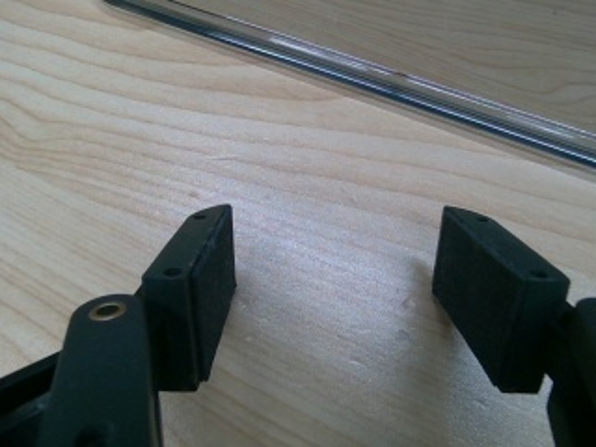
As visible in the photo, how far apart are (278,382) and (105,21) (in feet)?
0.509

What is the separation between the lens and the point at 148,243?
113 mm

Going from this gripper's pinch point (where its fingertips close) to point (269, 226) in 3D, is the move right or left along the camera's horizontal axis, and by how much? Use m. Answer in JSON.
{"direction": "left", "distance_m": 0.017}

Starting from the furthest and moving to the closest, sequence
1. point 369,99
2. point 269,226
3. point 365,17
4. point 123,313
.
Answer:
point 365,17 → point 369,99 → point 269,226 → point 123,313

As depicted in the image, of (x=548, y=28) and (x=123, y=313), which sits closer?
(x=123, y=313)

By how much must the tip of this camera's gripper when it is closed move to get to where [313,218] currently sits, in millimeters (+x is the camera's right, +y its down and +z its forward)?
(-5, -5, 7)

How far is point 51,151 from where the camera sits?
0.129 meters

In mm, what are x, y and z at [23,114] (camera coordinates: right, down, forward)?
(-94, -37, 137)

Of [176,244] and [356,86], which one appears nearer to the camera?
[176,244]

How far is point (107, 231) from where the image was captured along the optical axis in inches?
4.52

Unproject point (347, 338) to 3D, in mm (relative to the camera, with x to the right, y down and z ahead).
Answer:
(12, 29, 100)

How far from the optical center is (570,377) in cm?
6.1

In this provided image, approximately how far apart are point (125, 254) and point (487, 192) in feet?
0.351

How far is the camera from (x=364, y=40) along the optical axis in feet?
0.510

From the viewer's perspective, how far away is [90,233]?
4.51 inches

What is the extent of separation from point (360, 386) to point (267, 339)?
0.082 feet

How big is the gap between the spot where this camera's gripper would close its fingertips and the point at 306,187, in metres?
0.020

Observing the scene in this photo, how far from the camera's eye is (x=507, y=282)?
67mm

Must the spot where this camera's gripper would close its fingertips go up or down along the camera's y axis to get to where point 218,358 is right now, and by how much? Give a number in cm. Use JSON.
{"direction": "down", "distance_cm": 2.9}

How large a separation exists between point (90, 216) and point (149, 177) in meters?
0.021

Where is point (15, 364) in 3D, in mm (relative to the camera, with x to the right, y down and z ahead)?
(-69, 34, 97)

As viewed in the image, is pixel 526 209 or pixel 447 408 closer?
pixel 447 408

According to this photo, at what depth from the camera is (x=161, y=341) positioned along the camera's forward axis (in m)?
0.067

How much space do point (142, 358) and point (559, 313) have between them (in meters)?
0.065

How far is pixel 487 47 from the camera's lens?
0.503 feet

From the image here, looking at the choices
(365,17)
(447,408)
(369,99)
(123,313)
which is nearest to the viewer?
(123,313)
